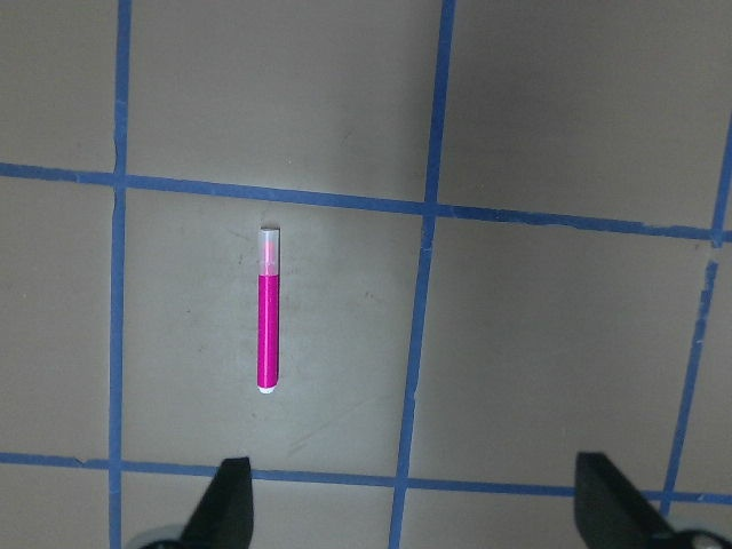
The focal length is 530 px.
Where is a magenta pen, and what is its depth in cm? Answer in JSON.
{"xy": [268, 349], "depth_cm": 40.9}
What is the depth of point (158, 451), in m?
0.431
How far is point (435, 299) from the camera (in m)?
0.422
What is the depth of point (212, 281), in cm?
40.9
